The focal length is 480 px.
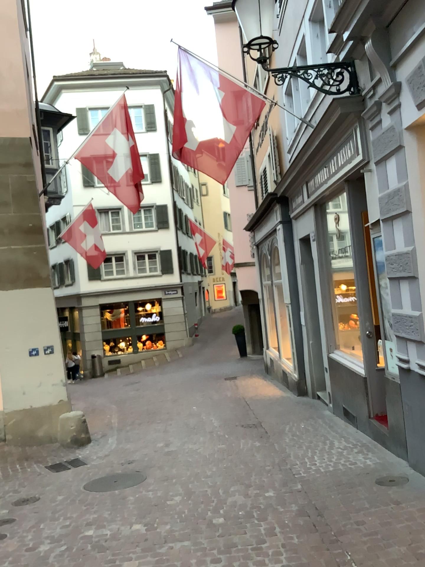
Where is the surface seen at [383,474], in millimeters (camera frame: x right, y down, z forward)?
(1585, 1817, 4398)

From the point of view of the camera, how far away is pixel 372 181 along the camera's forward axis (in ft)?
14.9

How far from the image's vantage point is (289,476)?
4.64 meters

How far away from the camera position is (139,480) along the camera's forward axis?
4.94 metres

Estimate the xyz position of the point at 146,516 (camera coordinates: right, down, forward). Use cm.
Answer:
(-55, 201, 402)

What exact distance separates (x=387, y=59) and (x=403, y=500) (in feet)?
11.8

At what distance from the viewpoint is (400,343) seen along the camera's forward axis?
175 inches

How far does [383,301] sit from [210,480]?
97.0 inches

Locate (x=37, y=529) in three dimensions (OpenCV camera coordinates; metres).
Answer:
(-1.45, 2.11, 3.98)

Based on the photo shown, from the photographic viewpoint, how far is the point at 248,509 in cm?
395

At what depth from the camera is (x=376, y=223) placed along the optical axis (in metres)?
4.49

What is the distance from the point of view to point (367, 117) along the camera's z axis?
4520mm

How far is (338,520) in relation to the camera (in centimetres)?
358

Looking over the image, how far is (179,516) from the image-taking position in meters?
3.94
